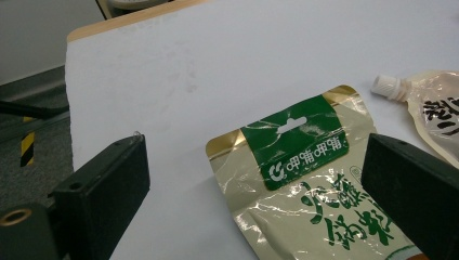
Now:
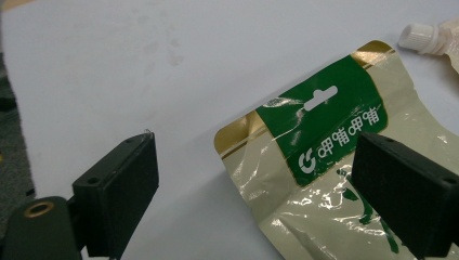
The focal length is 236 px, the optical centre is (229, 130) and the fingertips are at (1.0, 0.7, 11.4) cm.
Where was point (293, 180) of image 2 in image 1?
[264, 185]
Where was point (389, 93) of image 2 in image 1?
[351, 127]
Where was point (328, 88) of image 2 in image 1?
[299, 118]
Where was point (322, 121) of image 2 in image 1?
[292, 143]
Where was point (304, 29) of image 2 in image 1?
[295, 72]
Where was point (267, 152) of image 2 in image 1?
[245, 160]
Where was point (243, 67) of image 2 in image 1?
[241, 97]
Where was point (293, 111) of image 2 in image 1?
[269, 132]
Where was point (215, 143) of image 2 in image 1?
[206, 149]
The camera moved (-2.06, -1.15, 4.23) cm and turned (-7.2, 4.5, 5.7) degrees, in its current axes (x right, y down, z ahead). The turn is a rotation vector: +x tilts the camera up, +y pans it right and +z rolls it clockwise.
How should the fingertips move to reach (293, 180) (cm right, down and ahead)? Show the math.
Match in image 1: (264, 185)
Lens distortion: small
Without the rotation = (264, 185) rotated by (7.2, -4.5, -5.7) degrees = (248, 151)
Disparity in x = 248 - 293 = -45 px
Pixels from centre = 248 - 229 = 19 px
Depth = (focal length × move right - pixels from centre × move ahead) / disparity = (236 × (-2.06) - 19 × 4.23) / (-45) = (-486.16 - 80.37) / (-45) = -566.53 / (-45) = 12.6 cm
Right of the camera = (x - centre x) × depth / focal length = (293 - 229) × 12.6 / 236 = 3.4 cm
Down from the camera = (y - centre y) × depth / focal length = (180 - 130) × 12.6 / 236 = 2.7 cm
Offset = (right, down, depth) - fingertips = (3.4, 2.7, 12.6) - (1.0, 0.7, 11.4) = (2.4, 2.0, 1.2) cm
If I closed now, would that point be between the fingertips? no
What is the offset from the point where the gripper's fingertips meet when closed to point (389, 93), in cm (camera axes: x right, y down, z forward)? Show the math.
Match in image 1: (351, 127)
Lens distortion: small
Without the rotation = (351, 127) rotated by (7.2, -4.5, -5.7) degrees = (327, 87)
Disparity in x = 327 - 389 = -62 px
Pixels from centre = 327 - 229 = 98 px
Depth = (focal length × move right - pixels from centre × move ahead) / disparity = (236 × (-2.06) - 98 × 4.23) / (-62) = (-486.16 - 414.54) / (-62) = -900.7 / (-62) = 14.5 cm
Right of the camera = (x - centre x) × depth / focal length = (389 - 229) × 14.5 / 236 = 9.8 cm
Down from the camera = (y - centre y) × depth / focal length = (93 - 130) × 14.5 / 236 = -2.3 cm
Offset = (right, down, depth) - fingertips = (9.8, -2.3, 14.5) - (1.0, 0.7, 11.4) = (8.8, -3.0, 3.1) cm
If I closed now, would that point be between the fingertips? no
